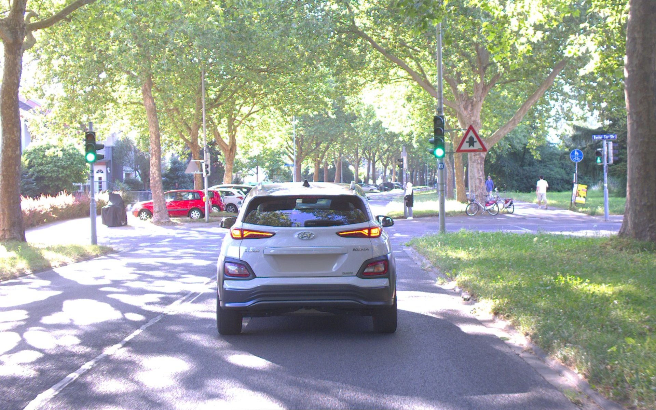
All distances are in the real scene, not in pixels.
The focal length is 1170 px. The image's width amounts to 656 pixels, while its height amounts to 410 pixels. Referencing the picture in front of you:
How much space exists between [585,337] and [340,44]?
134 feet

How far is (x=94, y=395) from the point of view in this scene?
871 centimetres

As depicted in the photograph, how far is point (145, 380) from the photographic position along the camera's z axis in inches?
365

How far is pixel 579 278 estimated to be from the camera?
1573 cm

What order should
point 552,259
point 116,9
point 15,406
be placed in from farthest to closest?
point 116,9 > point 552,259 > point 15,406

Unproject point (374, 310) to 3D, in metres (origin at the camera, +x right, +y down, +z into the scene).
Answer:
(0.46, 1.03, 11.07)

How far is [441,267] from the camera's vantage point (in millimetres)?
21324

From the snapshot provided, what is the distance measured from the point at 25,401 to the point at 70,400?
318mm

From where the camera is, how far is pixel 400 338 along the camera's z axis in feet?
37.4

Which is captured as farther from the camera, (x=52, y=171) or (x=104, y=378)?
(x=52, y=171)

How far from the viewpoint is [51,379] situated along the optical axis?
9482 mm

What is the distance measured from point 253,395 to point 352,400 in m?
0.73

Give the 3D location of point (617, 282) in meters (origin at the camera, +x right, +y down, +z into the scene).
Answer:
(3.71, 1.03, 14.87)

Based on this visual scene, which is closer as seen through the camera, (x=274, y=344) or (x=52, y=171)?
(x=274, y=344)

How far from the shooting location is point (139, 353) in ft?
36.1

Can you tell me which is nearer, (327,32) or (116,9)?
(116,9)

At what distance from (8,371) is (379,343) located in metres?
3.49

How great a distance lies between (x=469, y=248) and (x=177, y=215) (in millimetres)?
30720

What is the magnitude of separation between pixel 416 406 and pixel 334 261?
306cm

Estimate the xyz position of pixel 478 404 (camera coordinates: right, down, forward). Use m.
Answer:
(1.08, 1.42, 8.26)

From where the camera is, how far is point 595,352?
9.76 metres

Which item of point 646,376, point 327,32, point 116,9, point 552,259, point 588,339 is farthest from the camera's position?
point 327,32

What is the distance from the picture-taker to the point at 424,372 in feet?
31.4
